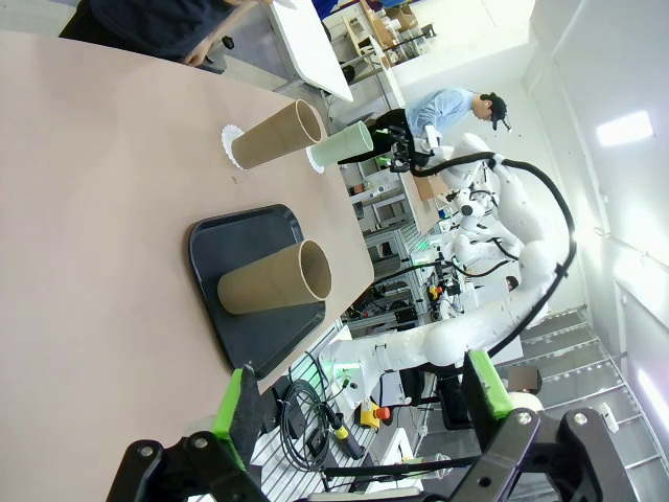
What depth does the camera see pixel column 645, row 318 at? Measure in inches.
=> 123.7 in.
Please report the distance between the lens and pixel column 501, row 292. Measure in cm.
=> 252.5 cm.
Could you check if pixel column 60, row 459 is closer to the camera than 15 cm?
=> No.
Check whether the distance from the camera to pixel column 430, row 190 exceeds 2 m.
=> Yes.
